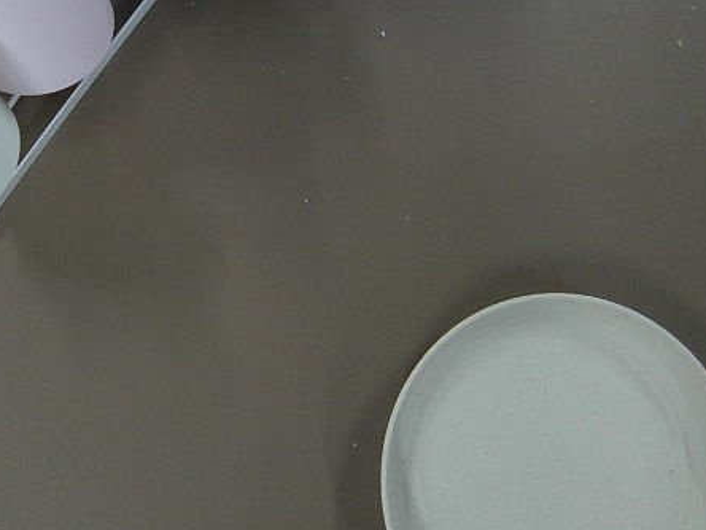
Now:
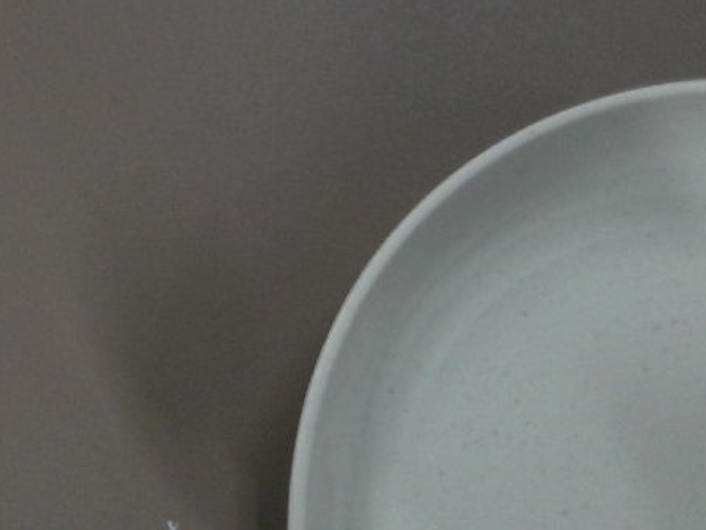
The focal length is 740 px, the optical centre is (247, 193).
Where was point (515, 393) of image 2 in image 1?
[564, 437]
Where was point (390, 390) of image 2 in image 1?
[508, 420]
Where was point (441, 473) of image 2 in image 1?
[521, 460]
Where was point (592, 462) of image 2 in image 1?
[590, 476]
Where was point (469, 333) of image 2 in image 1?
[550, 406]
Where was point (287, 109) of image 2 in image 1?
[493, 288]
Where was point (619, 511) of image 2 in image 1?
[597, 501]
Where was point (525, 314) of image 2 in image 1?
[577, 405]
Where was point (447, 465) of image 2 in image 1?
[525, 458]
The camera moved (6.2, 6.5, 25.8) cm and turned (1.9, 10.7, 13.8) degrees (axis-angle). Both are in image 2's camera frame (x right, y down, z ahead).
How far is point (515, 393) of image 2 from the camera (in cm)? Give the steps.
Same point in image 1: (564, 437)
Lens distortion: small
Without the rotation = (564, 437) rotated by (-1.9, -10.7, -13.8) degrees = (462, 385)
Parallax in x = 462 − 515 = -53 px
Pixels from centre = 462 − 247 = 215 px
Depth = (focal length × move right − pixels from centre × move ahead) / parallax = (740 × 6.2 − 215 × 25.8) / (-53) = (4588 − 5547) / (-53) = -959 / (-53) = 18.1 cm
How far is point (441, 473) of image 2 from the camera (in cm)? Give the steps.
Same point in image 1: (521, 460)
Lens distortion: small
Without the rotation = (521, 460) rotated by (-1.9, -10.7, -13.8) degrees = (431, 418)
Parallax in y = 418 − 473 = -55 px
Pixels from centre = 418 − 193 = 225 px
Depth = (focal length × move down − pixels from centre × move ahead) / parallax = (740 × 6.5 − 225 × 25.8) / (-55) = (4810 − 5805) / (-55) = -995 / (-55) = 18.1 cm
